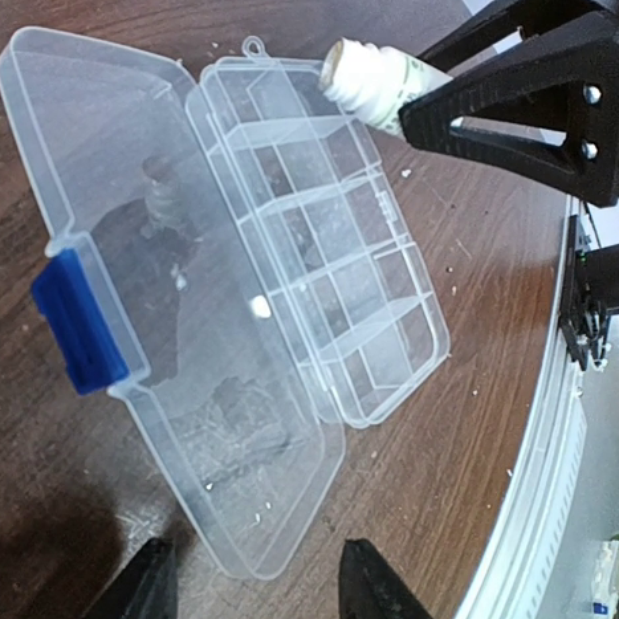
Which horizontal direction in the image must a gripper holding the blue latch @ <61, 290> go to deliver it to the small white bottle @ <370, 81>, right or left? Right
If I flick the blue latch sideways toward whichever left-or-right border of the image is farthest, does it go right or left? Right
